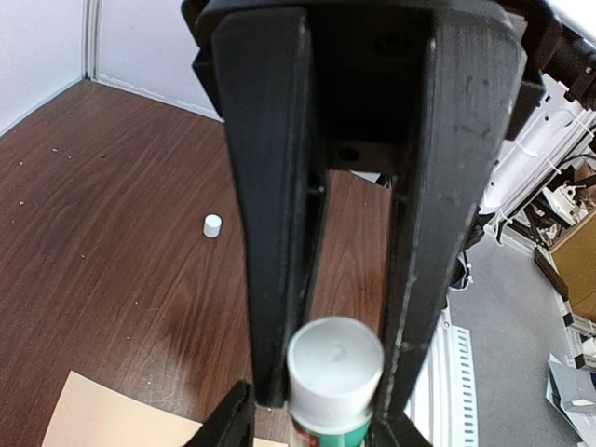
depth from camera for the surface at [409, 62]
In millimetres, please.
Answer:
60 millimetres
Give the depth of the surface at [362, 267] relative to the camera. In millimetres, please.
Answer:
440 millimetres
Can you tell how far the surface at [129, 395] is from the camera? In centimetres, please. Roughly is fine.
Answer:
23 centimetres
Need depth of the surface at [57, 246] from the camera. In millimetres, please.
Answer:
287 millimetres
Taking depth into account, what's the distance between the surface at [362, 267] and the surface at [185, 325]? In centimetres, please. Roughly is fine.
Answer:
25 centimetres
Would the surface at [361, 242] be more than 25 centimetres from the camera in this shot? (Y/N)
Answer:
Y
